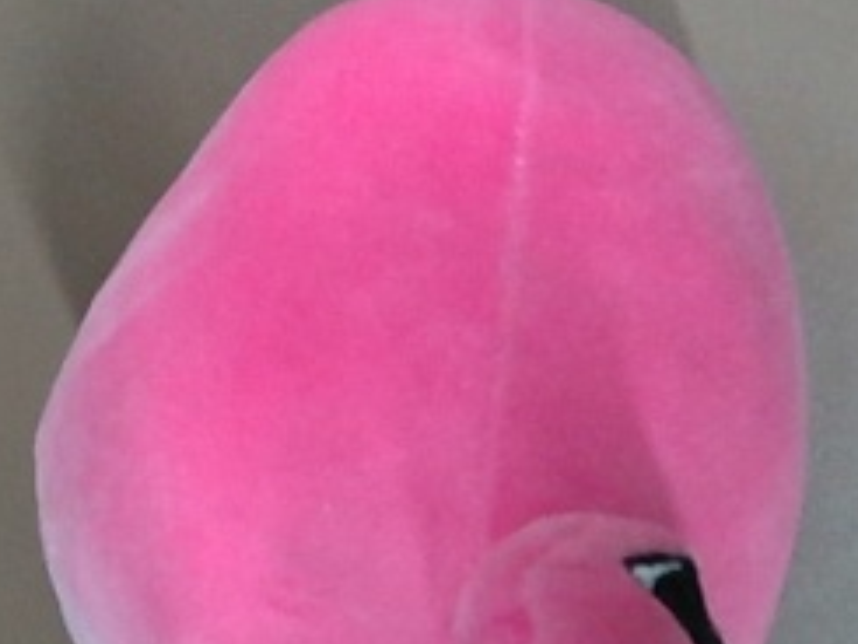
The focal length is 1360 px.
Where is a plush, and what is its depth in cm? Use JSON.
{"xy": [418, 449], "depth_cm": 18.3}
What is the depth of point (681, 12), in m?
0.286
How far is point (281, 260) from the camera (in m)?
0.195
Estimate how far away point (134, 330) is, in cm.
20.8
